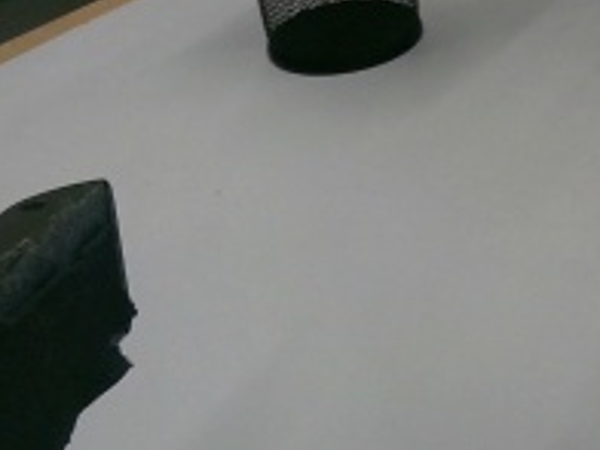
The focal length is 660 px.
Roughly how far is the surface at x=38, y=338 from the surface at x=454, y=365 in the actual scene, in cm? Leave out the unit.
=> 12.5
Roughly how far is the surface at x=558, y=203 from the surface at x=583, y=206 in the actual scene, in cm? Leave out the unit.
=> 0.8
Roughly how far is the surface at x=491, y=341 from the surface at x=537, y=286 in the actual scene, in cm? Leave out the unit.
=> 2.6
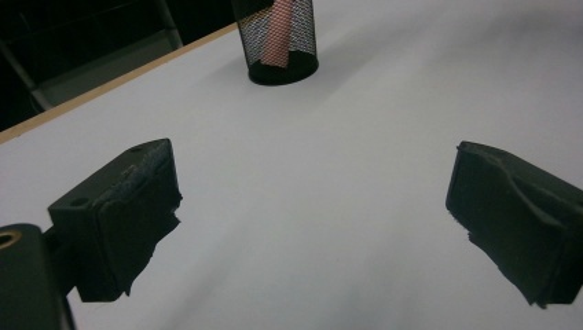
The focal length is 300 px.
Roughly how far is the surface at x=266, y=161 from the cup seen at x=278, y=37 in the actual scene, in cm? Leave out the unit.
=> 14.1
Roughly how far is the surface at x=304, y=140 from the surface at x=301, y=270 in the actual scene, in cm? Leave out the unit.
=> 11.5
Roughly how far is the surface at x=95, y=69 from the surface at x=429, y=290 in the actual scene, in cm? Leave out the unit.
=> 184.2
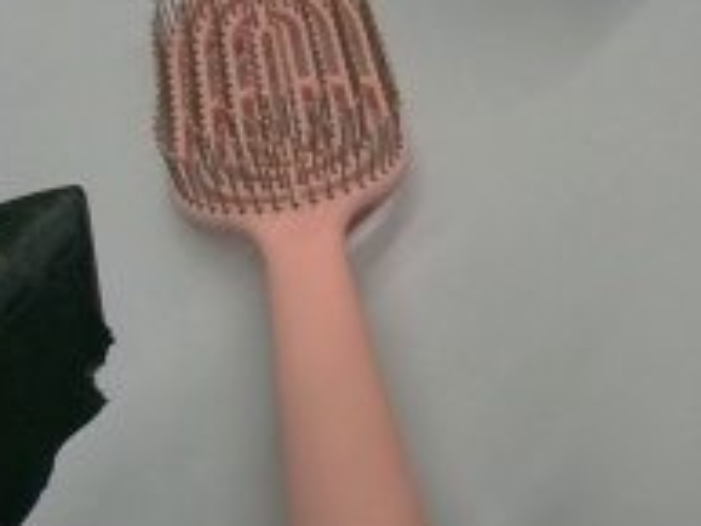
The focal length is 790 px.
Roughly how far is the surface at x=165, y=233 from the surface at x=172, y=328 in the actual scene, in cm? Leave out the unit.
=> 3.4
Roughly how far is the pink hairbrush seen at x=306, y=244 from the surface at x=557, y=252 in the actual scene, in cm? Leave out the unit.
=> 7.0
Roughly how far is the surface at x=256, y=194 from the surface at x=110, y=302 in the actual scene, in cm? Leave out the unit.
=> 5.1
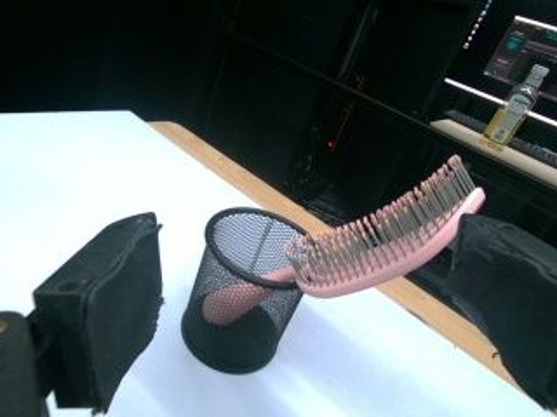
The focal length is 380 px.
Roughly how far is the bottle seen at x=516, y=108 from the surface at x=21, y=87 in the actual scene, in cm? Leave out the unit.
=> 146.4
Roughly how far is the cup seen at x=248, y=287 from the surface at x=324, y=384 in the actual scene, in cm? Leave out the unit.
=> 12.4
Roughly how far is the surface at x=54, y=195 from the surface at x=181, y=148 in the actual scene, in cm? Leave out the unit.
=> 26.7
